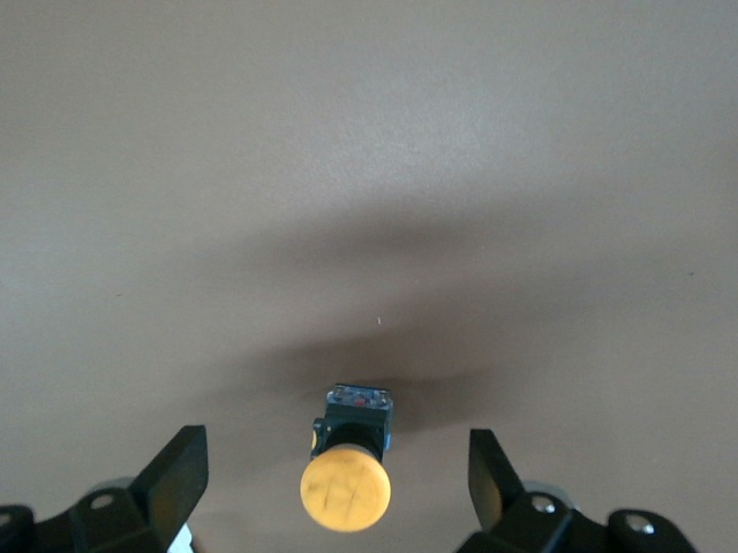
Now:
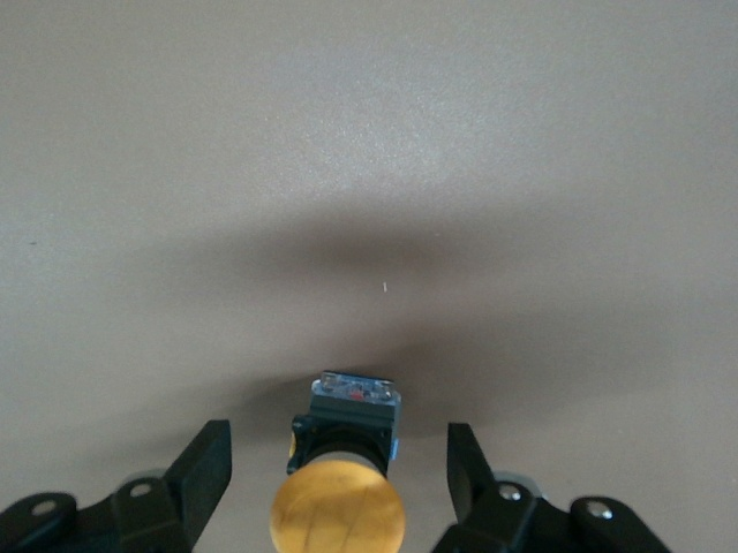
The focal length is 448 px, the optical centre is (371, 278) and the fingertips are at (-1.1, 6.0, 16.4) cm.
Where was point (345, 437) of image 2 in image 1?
[351, 433]
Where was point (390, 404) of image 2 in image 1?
[384, 409]
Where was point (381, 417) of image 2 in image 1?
[377, 419]
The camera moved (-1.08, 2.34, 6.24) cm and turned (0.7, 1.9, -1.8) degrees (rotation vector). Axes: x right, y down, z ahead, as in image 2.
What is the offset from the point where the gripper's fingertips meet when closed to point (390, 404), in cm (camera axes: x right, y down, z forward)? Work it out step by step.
Match in image 1: (384, 409)
Lens distortion: small
Corrected for the turn = (384, 409) rotated by (-0.7, -1.9, 1.8) degrees = (365, 415)
Parallax in x = 365 - 390 = -25 px
Pixels from centre = 365 - 371 = -6 px
Depth = (focal length · move right - pixels from centre · move ahead) / parallax = (448 · (-1.08) - (-6) · 6.24) / (-25) = (-483.84 - (-37.44)) / (-25) = -446.4 / (-25) = 17.9 cm
Right of the camera = (x - centre x) · depth / focal length = (390 - 371) · 17.9 / 448 = 0.8 cm
Down from the camera = (y - centre y) · depth / focal length = (404 - 278) · 17.9 / 448 = 5.0 cm
Offset = (right, down, depth) - fingertips = (0.8, 5.0, 17.9) - (-1.1, 6.0, 16.4) = (1.9, -1.0, 1.5) cm
Would the fingertips close on that exact spot? no
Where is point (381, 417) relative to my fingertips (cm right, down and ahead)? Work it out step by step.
Match in image 1: (377, 419)
Lens distortion: small
Corrected for the turn = (377, 419) rotated by (-0.7, -1.9, 1.8) degrees = (358, 425)
Parallax in x = 358 - 381 = -23 px
Pixels from centre = 358 - 371 = -13 px
Depth = (focal length · move right - pixels from centre · move ahead) / parallax = (448 · (-1.08) - (-13) · 6.24) / (-23) = (-483.84 - (-81.12)) / (-23) = -402.72 / (-23) = 17.5 cm
Right of the camera = (x - centre x) · depth / focal length = (381 - 371) · 17.5 / 448 = 0.4 cm
Down from the camera = (y - centre y) · depth / focal length = (417 - 278) · 17.5 / 448 = 5.4 cm
Offset = (right, down, depth) - fingertips = (0.4, 5.4, 17.5) - (-1.1, 6.0, 16.4) = (1.5, -0.6, 1.1) cm
Would the fingertips close on that exact spot? maybe
